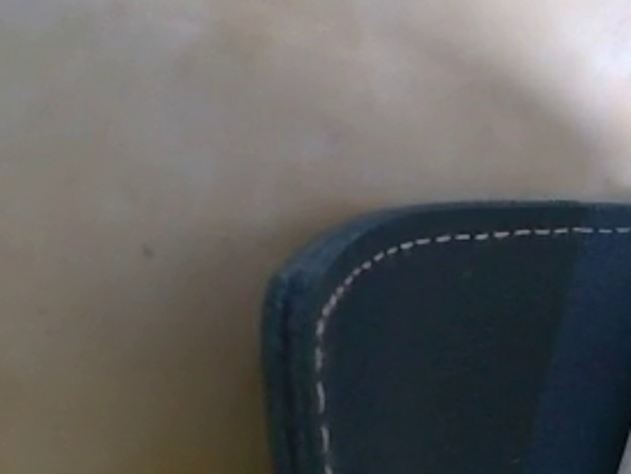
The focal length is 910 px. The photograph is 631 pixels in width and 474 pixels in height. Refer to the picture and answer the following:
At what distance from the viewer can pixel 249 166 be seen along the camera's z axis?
0.265 ft

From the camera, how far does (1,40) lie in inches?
2.63

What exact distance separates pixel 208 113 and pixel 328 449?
0.098 ft

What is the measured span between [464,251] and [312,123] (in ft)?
0.07

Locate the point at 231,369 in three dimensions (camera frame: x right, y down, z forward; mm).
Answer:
(-8, 13, 87)

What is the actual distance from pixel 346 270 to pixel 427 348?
0.01 metres

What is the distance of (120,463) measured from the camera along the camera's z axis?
8.5 centimetres

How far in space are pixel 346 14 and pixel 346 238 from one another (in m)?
0.02

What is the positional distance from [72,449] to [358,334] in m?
0.03

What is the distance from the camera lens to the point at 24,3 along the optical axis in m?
0.07

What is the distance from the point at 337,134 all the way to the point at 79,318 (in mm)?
28

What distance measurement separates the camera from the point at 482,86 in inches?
3.57

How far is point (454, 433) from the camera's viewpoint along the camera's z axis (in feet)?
0.33

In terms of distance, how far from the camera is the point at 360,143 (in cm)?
8.6

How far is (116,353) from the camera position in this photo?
0.08 metres

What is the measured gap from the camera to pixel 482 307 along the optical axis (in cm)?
9.6

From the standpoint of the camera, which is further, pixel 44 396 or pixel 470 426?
pixel 470 426

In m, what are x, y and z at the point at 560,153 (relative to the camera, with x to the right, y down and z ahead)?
(0.027, -0.009, 0.099)

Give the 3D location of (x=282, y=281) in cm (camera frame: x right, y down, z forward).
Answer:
(-0.3, 0.4, 8.3)

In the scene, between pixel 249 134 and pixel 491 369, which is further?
pixel 491 369
